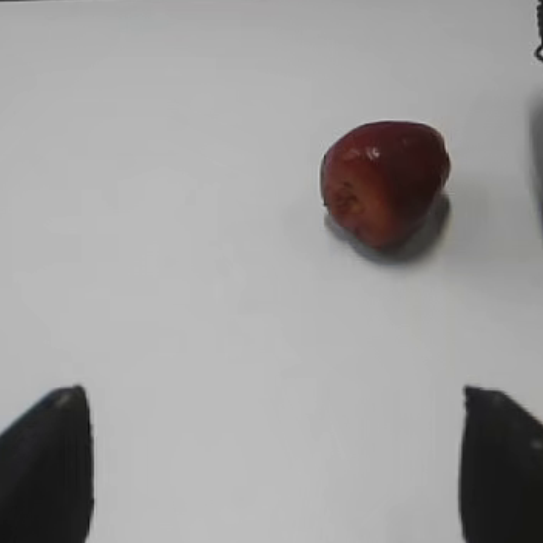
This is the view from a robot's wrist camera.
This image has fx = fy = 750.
Does the fruit at (383, 175) appear on the right-hand side relative to the gripper? Yes.
Would the fruit at (383, 175) remain out ahead of the end effector after it moves 20 inches forward? No.
